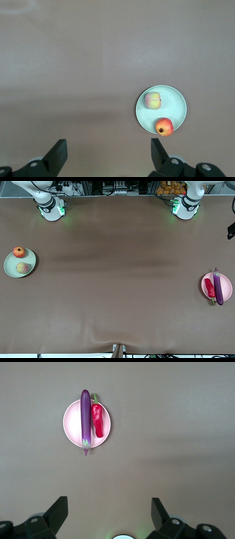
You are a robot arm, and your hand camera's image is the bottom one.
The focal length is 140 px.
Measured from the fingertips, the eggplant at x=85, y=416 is 44.4 cm away.
